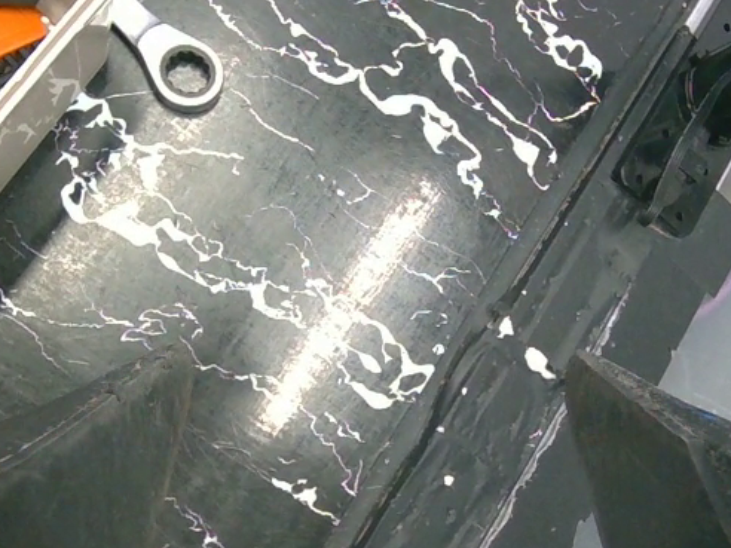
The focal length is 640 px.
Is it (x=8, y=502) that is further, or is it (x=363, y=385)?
(x=363, y=385)

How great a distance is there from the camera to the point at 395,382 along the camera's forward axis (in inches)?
14.34

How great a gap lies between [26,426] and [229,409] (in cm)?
24.6

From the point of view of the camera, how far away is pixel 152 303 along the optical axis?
1.076 feet

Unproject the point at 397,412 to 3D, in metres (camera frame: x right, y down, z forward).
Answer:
(0.019, 0.079, 0.364)

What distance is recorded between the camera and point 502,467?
1.250 ft

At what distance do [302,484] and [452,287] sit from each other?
140 millimetres

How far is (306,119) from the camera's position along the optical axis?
359 mm

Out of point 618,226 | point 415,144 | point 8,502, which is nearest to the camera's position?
point 8,502

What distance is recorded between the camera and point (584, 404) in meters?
0.14

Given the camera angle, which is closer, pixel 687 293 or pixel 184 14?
pixel 184 14

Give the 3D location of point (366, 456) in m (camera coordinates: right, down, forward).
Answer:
(0.001, 0.102, 0.356)

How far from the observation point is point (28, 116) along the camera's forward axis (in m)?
0.26

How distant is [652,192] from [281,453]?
28.8cm

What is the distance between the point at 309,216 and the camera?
1.166 feet

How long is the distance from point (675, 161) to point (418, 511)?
281 millimetres

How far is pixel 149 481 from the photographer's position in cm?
12.7

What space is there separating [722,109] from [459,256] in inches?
8.01

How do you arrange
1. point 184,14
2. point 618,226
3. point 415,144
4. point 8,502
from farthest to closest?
point 618,226, point 415,144, point 184,14, point 8,502

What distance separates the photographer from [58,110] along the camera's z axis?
300 millimetres

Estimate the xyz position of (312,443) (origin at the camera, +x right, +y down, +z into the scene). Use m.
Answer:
(-0.028, 0.092, 0.348)

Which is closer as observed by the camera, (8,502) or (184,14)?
(8,502)

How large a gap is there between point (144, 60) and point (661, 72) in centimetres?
33.4
